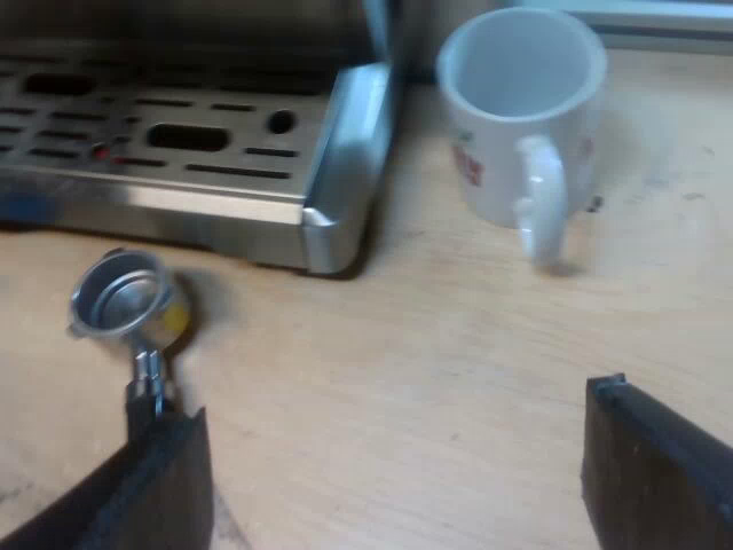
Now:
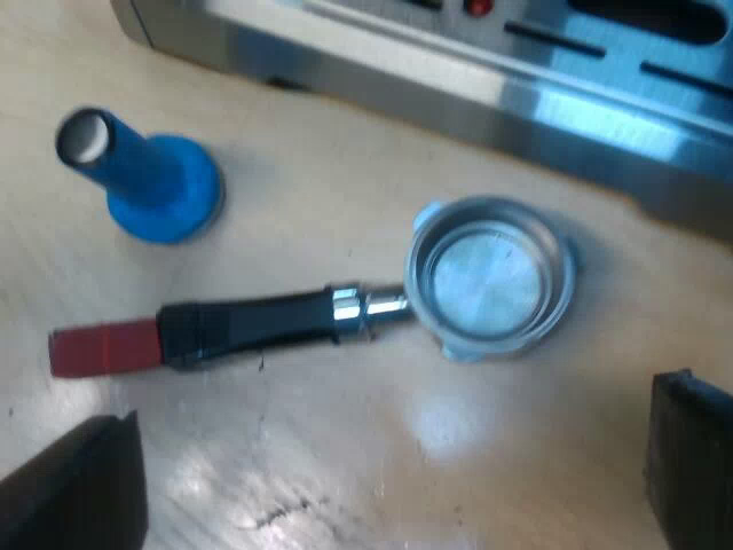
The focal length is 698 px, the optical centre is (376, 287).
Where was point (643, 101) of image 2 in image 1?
[185, 182]
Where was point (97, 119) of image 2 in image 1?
out of view
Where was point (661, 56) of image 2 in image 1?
[195, 160]
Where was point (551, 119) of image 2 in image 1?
[141, 202]
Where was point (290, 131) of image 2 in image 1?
[21, 257]
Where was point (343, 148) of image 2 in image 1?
[54, 260]
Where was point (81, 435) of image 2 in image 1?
on the gripper
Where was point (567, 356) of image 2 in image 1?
[191, 351]
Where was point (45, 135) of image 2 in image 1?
out of view
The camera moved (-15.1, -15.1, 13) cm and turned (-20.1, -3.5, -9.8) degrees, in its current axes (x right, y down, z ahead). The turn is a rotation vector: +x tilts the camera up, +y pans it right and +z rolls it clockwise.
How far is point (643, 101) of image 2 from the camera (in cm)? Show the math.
Same point in image 1: (185, 182)
Lens distortion: small
Without the rotation = (185, 182) rotated by (20.1, 3.5, 9.8) degrees = (254, -123)
Shift in x = 254 − 643 = -389 px
Pixels from centre = 254 − 376 = -122 px
Depth = (focal length × move right − pixels from centre × move ahead) / shift = (698 × (-15.1) − (-122) × 13) / (-389) = (-10539.8 − (-1586)) / (-389) = -8953.8 / (-389) = 23.0 cm
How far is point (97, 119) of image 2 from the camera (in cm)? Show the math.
Same point in image 1: out of view, so can't triangulate
Estimated depth ≈ 25.4 cm
